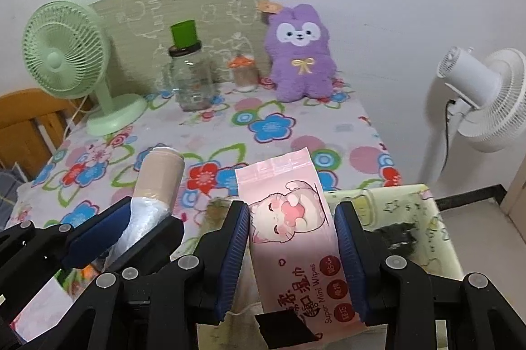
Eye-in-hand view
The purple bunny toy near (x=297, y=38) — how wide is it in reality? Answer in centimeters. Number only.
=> 12.3
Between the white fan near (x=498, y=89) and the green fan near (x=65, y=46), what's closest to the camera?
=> green fan
